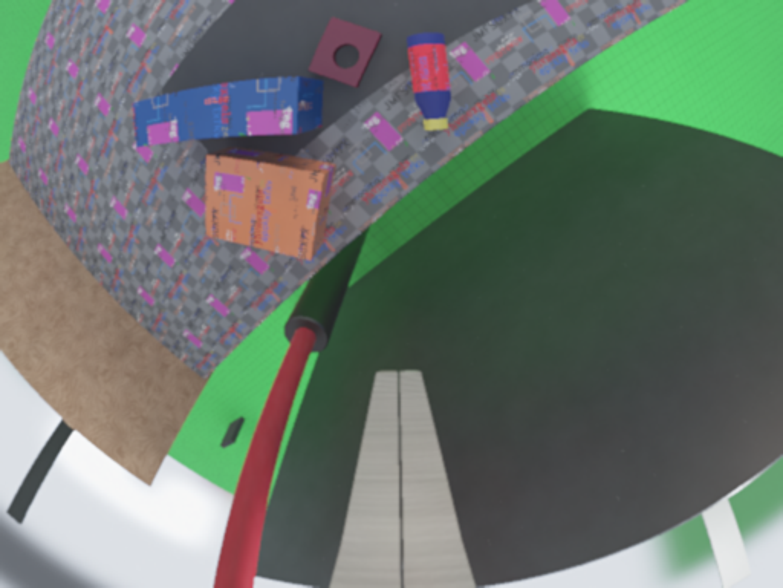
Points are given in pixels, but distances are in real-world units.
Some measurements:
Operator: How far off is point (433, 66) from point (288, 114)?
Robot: 17.6 cm.
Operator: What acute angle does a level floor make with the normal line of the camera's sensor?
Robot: 57 deg.
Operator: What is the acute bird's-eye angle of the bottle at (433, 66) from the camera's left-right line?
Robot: 83 deg.
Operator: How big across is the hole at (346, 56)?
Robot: 3.5 cm.
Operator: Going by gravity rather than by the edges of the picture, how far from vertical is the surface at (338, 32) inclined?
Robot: 90 deg.
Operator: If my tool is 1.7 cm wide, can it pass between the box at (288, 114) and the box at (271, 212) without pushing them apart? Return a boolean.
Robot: True
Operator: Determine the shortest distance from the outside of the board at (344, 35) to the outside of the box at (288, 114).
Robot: 0.7 cm.
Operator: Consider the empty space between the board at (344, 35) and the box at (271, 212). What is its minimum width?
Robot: 11.4 cm.
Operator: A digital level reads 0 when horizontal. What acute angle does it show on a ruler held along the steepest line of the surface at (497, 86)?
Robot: 0 deg.
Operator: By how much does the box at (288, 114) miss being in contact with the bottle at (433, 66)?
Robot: 11.8 cm.
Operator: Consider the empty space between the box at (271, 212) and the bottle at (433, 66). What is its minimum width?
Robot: 13.3 cm.
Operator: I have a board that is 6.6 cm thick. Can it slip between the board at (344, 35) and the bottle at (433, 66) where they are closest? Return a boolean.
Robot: False
